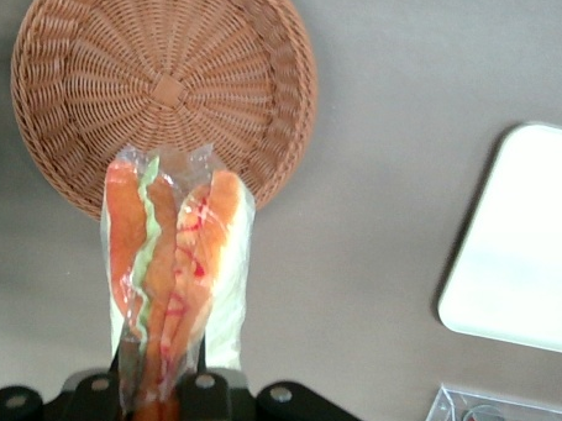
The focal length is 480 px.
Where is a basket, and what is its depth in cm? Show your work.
Location: (158, 41)
Opposite edges: (11, 83), (314, 62)
Span in the image = √((314 − 11)² + (83 − 62)²) = 304 px
True span ≈ 28.5 cm
Depth = focal length × true span / span in the image = 480 × 28.5 / 304 = 45.0 cm
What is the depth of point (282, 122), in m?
0.486
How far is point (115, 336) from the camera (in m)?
0.140
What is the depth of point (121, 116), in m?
0.500
